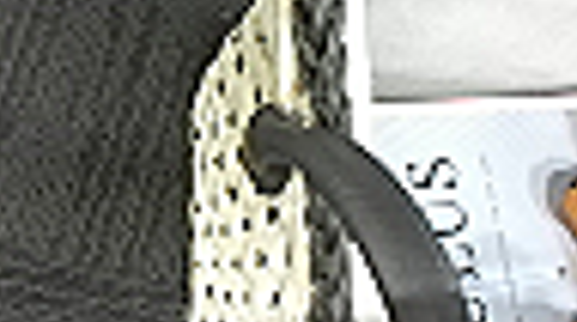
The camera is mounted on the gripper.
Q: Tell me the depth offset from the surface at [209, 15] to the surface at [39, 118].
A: -1.8 inches
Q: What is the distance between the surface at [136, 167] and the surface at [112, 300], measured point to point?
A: 2.8 inches
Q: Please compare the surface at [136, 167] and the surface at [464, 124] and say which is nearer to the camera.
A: the surface at [464, 124]
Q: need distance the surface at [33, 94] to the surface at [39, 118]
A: 0.5 inches
